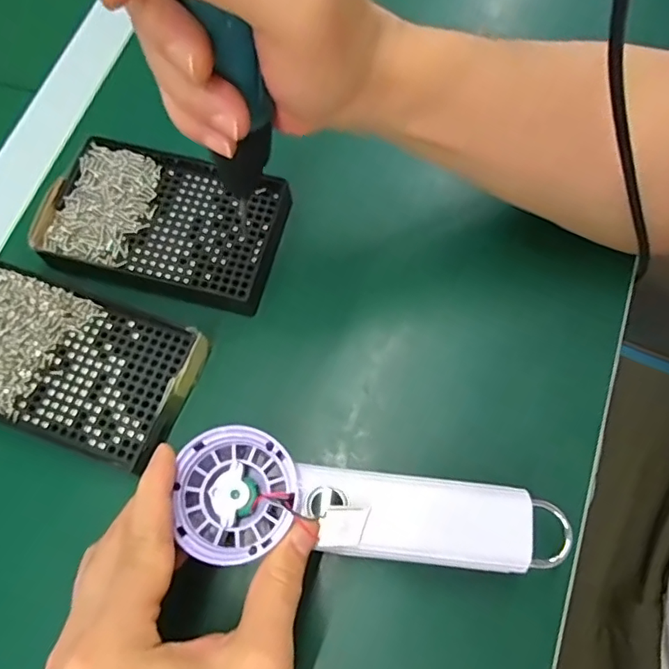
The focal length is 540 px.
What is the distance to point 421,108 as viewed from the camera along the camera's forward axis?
0.789 ft

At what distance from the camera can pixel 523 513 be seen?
0.852 feet

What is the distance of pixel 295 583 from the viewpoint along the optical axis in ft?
0.757

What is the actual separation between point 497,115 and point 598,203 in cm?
8.7

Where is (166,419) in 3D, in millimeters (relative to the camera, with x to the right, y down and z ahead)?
(-95, 49, 306)

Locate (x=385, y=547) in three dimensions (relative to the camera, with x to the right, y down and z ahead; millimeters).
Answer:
(24, 103, 255)

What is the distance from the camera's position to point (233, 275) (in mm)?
342

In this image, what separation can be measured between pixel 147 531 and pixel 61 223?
213 mm

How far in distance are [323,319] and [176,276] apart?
4.41 inches

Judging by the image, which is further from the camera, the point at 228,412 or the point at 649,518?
the point at 649,518

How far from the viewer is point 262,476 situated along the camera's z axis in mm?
262

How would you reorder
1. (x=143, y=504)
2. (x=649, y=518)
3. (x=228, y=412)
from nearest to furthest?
(x=143, y=504), (x=228, y=412), (x=649, y=518)

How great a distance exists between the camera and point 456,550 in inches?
9.96

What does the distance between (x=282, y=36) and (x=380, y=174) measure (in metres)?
0.197

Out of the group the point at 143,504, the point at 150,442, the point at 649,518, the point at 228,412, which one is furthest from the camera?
the point at 649,518

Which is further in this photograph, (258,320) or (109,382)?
(258,320)

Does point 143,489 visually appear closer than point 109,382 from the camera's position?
Yes

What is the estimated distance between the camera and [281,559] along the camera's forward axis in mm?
235

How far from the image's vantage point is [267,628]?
8.29 inches

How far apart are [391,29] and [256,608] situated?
23.9 cm

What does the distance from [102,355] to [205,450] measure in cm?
10.6

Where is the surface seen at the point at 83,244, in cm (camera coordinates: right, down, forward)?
(-15.4, -5.4, 34.3)

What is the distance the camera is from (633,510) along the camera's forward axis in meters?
0.420
